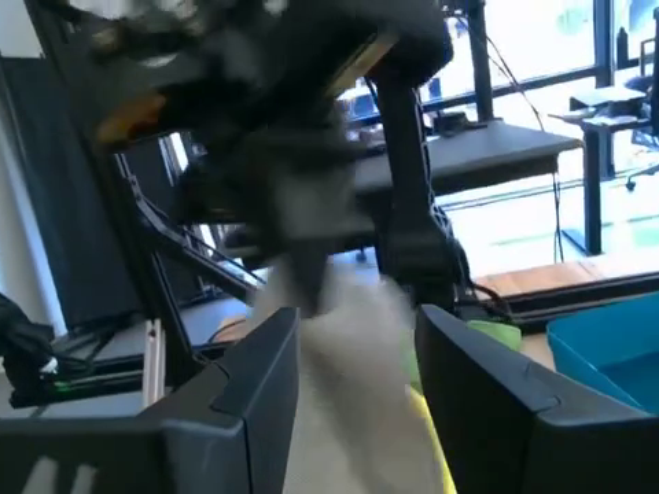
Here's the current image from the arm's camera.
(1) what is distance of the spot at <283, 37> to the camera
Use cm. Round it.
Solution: 17
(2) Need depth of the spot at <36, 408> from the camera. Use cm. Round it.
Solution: 62
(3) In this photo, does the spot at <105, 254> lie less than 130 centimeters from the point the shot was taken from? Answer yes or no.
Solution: No
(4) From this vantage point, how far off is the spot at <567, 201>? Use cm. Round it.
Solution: 282
